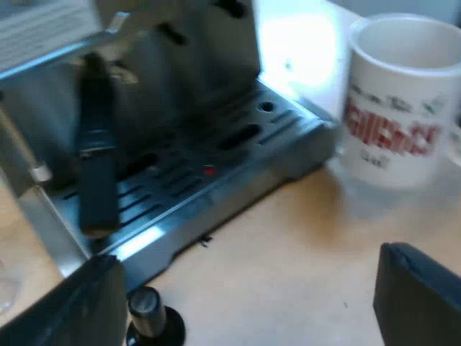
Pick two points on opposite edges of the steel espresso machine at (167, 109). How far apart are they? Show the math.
Physical span ≈ 30.7 cm
Endpoints: (21, 207), (257, 49)
Apparent span = √((257 - 21)² + (207 - 49)²) = 284 px
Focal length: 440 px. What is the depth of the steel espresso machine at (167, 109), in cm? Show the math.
Depth = focal length × physical span / apparent span = 440 × 30.7 / 284 = 47.6 cm
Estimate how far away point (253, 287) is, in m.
0.408
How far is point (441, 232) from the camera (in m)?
0.447
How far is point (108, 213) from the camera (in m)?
0.223
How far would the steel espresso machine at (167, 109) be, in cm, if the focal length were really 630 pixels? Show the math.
Depth = focal length × physical span / apparent span = 630 × 30.7 / 284 = 68.1 cm
